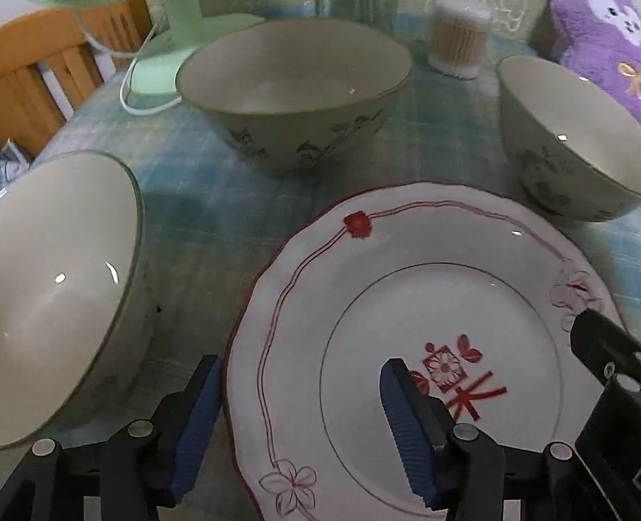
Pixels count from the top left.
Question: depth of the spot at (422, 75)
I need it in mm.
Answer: 271 mm

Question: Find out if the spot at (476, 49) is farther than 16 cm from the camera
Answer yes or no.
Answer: yes

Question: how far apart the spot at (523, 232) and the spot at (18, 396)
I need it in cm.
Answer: 28.2 cm

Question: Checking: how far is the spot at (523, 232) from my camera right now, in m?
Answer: 0.144 m

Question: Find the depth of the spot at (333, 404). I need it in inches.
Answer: 5.0 in

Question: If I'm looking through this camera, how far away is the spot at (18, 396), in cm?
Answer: 12.7 cm

